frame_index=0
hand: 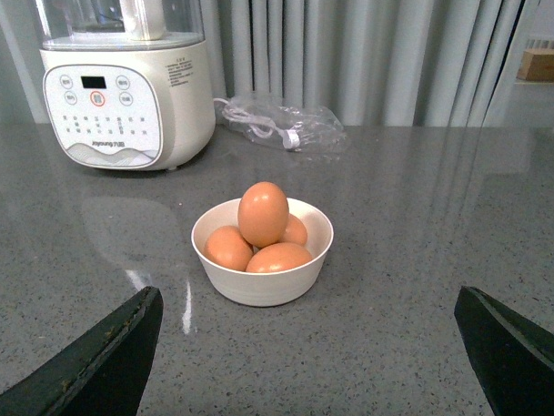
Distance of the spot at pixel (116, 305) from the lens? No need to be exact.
~297mm.
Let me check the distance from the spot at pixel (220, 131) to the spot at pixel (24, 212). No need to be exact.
~367mm.
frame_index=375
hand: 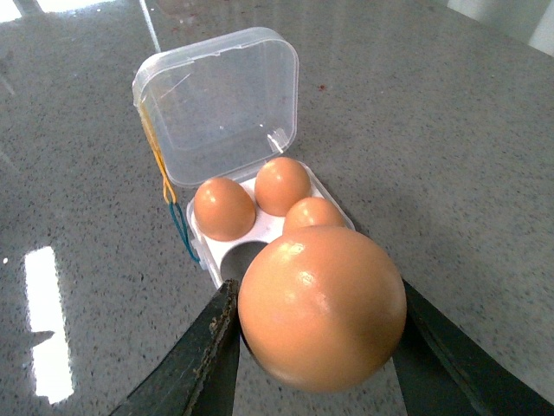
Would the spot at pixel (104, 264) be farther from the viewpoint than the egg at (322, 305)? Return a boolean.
True
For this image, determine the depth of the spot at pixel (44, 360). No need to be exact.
~226mm.
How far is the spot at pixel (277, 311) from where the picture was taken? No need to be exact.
~75mm.
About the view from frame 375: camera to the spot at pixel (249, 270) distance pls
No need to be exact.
~86mm.
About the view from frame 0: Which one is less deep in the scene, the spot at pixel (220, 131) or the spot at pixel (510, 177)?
The spot at pixel (510, 177).
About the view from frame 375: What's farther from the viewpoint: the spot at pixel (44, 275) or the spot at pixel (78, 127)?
The spot at pixel (78, 127).
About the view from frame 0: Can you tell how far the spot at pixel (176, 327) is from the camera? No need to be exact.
~276mm.
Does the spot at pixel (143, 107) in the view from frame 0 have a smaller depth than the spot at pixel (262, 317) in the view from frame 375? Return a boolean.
False
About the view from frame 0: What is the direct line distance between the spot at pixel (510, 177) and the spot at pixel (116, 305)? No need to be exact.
~528mm.
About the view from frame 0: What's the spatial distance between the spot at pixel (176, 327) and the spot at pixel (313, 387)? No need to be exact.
~113mm.
